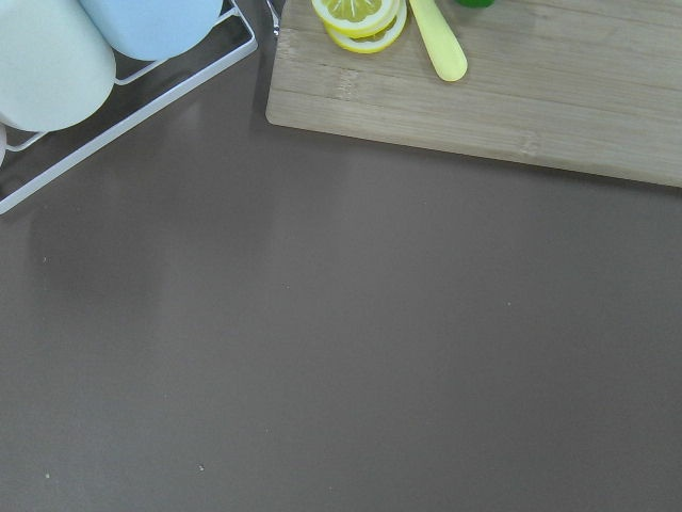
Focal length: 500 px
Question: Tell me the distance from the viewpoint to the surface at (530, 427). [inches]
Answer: approx. 14.0 inches

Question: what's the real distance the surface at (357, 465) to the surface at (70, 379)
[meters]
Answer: approx. 0.214 meters

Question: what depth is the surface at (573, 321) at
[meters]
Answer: approx. 0.357 meters

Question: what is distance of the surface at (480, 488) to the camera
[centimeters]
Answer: approx. 35.3 centimeters

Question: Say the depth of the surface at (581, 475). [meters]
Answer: approx. 0.354 meters

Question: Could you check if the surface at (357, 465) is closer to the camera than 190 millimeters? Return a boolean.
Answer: false

